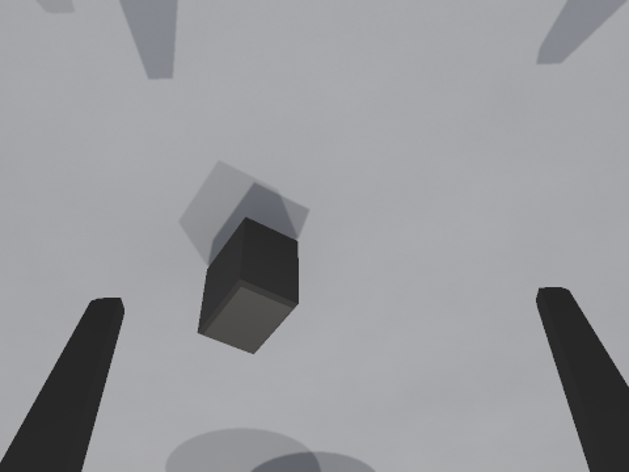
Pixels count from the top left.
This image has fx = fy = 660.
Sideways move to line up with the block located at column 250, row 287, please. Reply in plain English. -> The lateral offset of the block located at column 250, row 287 from the gripper fingertips is 0.9 inches left.
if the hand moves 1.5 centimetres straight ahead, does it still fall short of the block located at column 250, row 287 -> Yes
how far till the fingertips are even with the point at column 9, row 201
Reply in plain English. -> Counting only the direction the gripper points, the point at column 9, row 201 is ahead of the jaw tips by 2.4 inches.
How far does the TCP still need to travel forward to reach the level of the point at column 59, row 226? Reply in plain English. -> The forward distance from the fingertips along the tool axis to the point at column 59, row 226 is 2.5 inches.
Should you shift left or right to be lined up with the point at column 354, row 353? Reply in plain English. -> Relative to the gripper, the point at column 354, row 353 is on the right.
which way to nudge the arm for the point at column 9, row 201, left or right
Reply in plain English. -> Compared with the jaws, the point at column 9, row 201 is off to the left.
